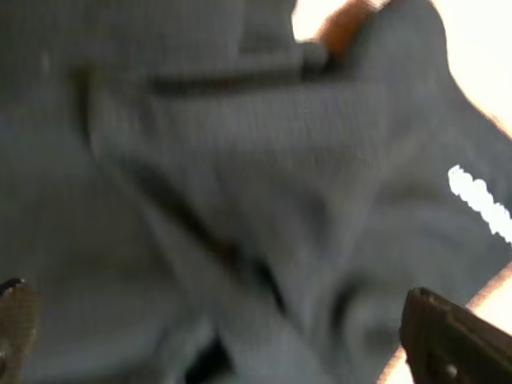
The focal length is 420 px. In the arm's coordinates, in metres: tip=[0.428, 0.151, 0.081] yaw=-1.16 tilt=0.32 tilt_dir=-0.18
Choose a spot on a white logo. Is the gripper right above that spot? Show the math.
White logo: pixel (492, 218)
Going straight down, the gripper lands at: (182, 195)
Gap right in the picture ≈ 0.160 m
Gap up in the picture ≈ -0.020 m
Picture right, in the arm's axes = (cos(yaw), sin(yaw)) = (cos(-1.16), sin(-1.16)) = (0.399, -0.917)
Picture up, in the arm's axes = (-sin(yaw), cos(yaw)) = (0.917, 0.399)
Move = gap right × picture right + gap up × picture up = 0.160 × (0.399, -0.917) + (-0.020) × (0.917, 0.399) = (0.046, -0.155) m
New position = tip + move = (0.428, 0.151) + (0.046, -0.155) = (0.474, -0.004) m
Distance to move = √(0.046² + (-0.155)²) = 0.162 m
Lined up (within 0.02 m)? 0.162 ≥ 0.02, so no
